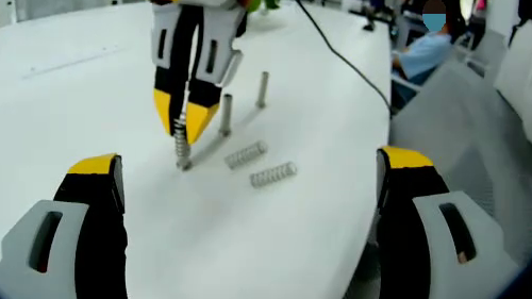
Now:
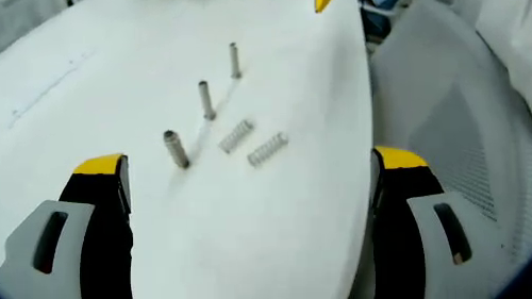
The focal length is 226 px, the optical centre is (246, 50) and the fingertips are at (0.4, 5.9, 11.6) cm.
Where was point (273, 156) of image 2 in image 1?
[277, 182]
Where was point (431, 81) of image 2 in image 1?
[447, 139]
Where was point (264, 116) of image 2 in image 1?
[277, 145]
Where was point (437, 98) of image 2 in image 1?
[455, 157]
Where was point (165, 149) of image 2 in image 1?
[173, 145]
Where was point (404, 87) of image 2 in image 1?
[420, 145]
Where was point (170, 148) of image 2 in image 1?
[178, 146]
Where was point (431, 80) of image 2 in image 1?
[447, 138]
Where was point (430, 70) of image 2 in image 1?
[448, 129]
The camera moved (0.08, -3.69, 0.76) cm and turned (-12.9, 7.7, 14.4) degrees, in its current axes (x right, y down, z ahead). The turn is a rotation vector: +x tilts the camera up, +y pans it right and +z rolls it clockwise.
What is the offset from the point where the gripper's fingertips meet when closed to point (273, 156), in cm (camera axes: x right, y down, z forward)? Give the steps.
Same point in image 1: (277, 182)
Lens distortion: too large to triangulate
Depth ~ 23.3 cm
Right of the camera ~ 3.1 cm
Down from the camera ~ 11.9 cm
From the fingertips = (right, down, depth) - fingertips = (3.1, 11.9, 23.3) - (0.4, 5.9, 11.6) = (2.7, 6.0, 11.7) cm
Between the fingers? no
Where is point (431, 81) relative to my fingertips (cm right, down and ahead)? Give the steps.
Same point in image 1: (447, 139)
Lens distortion: too large to triangulate
Depth ~ 21.5 cm
Right of the camera ~ 23.7 cm
Down from the camera ~ 4.0 cm
From the fingertips = (right, down, depth) - fingertips = (23.7, 4.0, 21.5) - (0.4, 5.9, 11.6) = (23.3, -1.9, 9.9) cm
Between the fingers? no
